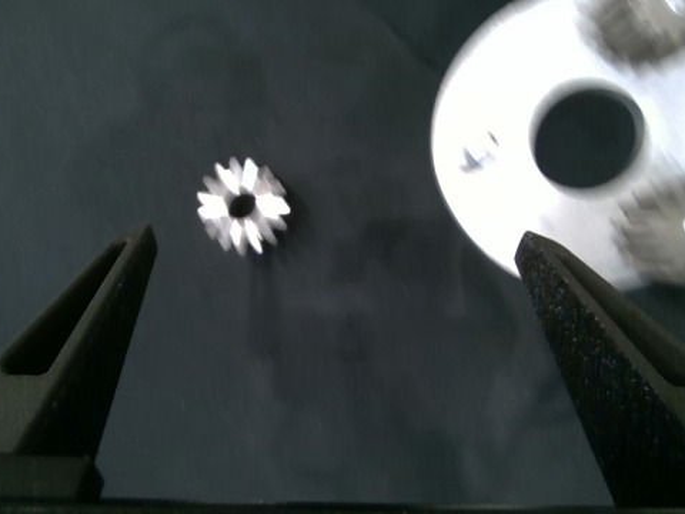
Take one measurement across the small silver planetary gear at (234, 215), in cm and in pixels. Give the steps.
Real span ≈ 4.0 cm
Opposite edges: (214, 238), (272, 174)
Span in the image = sqrt((272 - 214)^2 + (238 - 174)^2) = 86 px
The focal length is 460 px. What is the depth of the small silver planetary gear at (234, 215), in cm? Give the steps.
Depth = focal length * real span / span in the image = 460 * 4.0 / 86 = 21.4 cm
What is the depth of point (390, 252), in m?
0.231
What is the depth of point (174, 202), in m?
0.243
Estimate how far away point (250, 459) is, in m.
0.248
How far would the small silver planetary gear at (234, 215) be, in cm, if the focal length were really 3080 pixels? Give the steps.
Depth = focal length * real span / span in the image = 3080 * 4.0 / 86 = 143.3 cm
